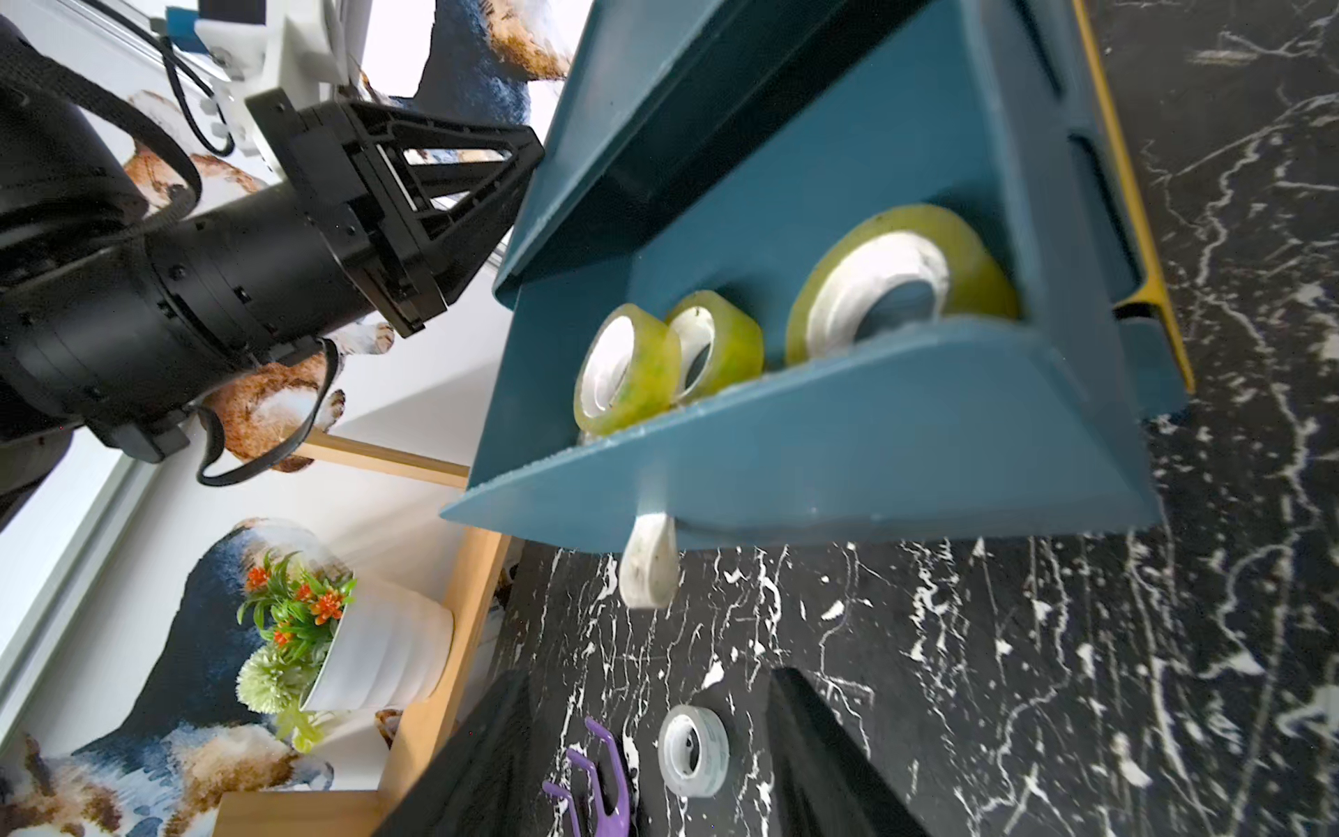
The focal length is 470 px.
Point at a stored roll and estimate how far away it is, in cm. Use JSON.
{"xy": [913, 245], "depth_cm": 10.7}
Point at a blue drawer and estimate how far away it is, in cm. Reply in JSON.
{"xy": [872, 109], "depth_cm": 15.3}
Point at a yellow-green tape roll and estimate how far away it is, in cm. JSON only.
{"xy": [713, 329], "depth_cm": 15.5}
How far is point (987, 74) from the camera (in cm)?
6.2
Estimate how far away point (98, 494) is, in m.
0.471
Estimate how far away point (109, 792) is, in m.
0.462
